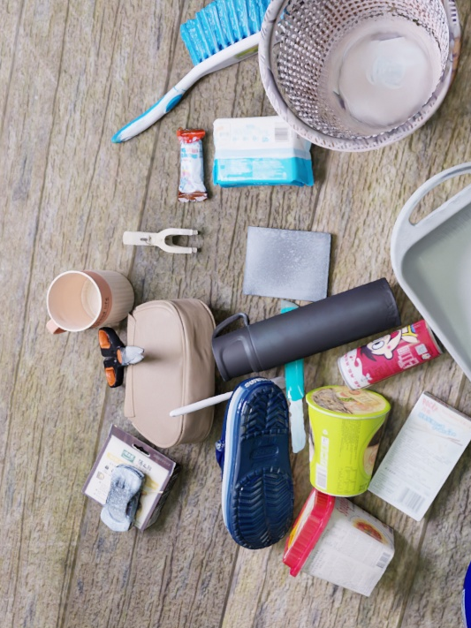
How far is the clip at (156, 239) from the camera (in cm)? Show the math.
Edges: (123, 244), (196, 247)
Physical size across the line of sight ≈ 10.3 cm
Size in pixels = √((196 − 123)² + (247 − 244)²) = 73 px
Focal length ≈ 810 px
Distance from the camera = focal length × physical size / size in pixels = 810 × 10.3 / 73 = 114.3 cm
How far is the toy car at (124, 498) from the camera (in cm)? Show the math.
Edges: (131, 466), (114, 531)
Physical size across the line of sight ≈ 9.6 cm
Size in pixels = √((131 − 114)² + (531 − 466)²) = 67 px
Distance from the camera = focal length × physical size / size in pixels = 810 × 9.6 / 67 = 116.1 cm
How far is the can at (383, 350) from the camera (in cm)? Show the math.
Edges: (341, 376), (434, 335)
Physical size across the line of sight ≈ 13.5 cm
Size in pixels = √((434 − 341)² + (376 − 335)²) = 102 px
Distance from the camera = focal length × physical size / size in pixels = 810 × 13.5 / 102 = 107.2 cm
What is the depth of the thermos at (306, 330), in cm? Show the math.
Edges: (212, 352), (396, 301)
Physical size across the line of sight ≈ 24.9 cm
Size in pixels = √((396 − 212)² + (352 − 301)²) = 191 px
Distance from the camera = focal length × physical size / size in pixels = 810 × 24.9 / 191 = 105.6 cm
